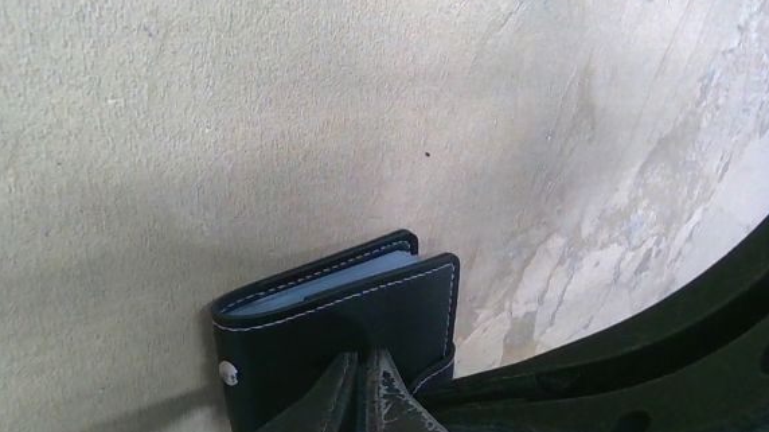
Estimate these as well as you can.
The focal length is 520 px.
**Question:** Measure the sideways offset of the card holder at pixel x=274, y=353 from the jaws. Measure in metres.
**Answer:** Roughly 0.021 m to the left for the card holder.

